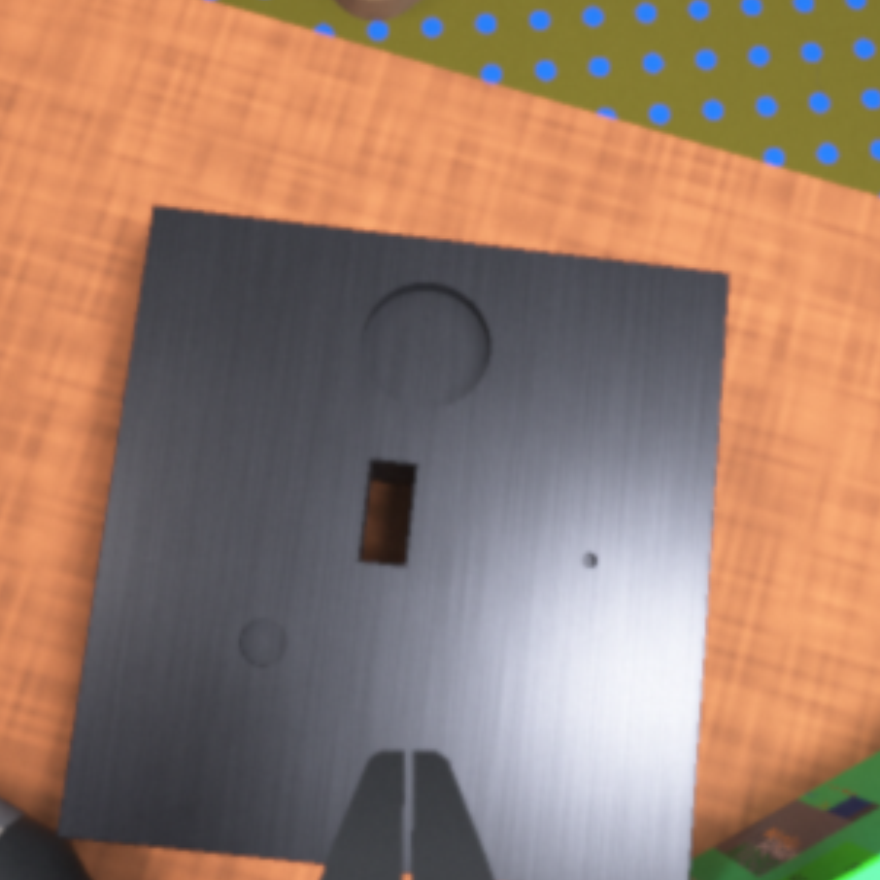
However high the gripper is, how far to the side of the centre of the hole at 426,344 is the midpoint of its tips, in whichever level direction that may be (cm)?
around 8.9cm
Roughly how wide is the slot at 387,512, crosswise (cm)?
around 1.2cm
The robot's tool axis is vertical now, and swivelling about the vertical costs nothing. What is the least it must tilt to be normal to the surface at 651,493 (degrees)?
around 0°
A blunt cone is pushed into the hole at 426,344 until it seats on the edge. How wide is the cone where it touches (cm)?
around 3.3cm
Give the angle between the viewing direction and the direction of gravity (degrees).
around 12°
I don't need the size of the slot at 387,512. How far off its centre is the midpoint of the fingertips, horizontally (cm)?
around 4.5cm
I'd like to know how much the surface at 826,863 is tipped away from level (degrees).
around 90°
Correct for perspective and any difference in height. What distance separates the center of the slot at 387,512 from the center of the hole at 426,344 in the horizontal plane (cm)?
around 4.4cm
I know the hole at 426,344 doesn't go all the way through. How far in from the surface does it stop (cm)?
around 0.6cm
